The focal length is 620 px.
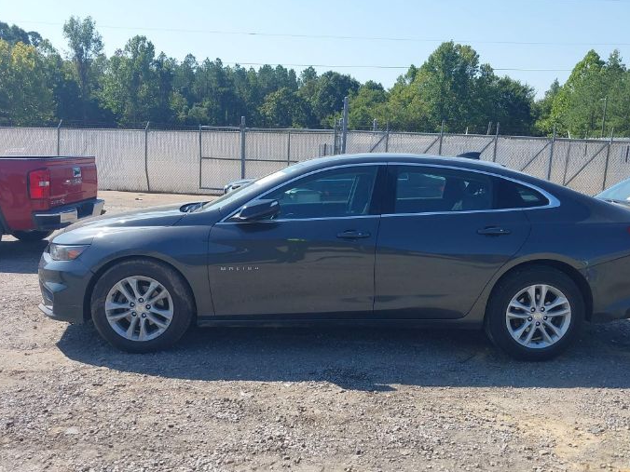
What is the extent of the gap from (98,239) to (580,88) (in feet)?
188

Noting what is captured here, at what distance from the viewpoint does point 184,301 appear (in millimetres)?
4824

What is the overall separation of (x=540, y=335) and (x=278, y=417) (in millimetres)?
2296

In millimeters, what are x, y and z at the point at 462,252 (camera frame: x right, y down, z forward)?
(1147, 131, 4788)

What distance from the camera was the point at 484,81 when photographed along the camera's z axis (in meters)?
69.7

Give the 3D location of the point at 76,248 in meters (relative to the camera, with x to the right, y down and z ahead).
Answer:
(-1.91, 0.10, 4.94)

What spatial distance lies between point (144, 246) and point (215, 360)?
1049mm

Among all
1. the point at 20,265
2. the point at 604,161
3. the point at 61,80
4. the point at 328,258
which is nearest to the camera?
the point at 328,258

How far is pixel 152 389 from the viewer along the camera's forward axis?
4.21 meters

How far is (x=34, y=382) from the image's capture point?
14.1 ft

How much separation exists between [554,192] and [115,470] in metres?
3.81

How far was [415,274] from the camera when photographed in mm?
4799

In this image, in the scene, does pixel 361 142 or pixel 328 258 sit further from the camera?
pixel 361 142

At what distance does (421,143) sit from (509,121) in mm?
59896

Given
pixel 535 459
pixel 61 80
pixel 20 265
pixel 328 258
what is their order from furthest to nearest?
pixel 61 80 → pixel 20 265 → pixel 328 258 → pixel 535 459

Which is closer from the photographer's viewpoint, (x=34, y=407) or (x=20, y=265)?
(x=34, y=407)

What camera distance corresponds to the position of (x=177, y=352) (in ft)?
16.1

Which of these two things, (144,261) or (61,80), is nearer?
(144,261)

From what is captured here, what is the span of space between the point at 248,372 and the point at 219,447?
3.65 ft

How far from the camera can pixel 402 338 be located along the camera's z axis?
534 centimetres

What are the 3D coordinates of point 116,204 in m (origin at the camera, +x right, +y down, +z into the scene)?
(-4.99, -0.80, 15.53)

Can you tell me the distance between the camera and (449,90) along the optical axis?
67.8 m

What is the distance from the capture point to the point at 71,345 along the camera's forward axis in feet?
16.6
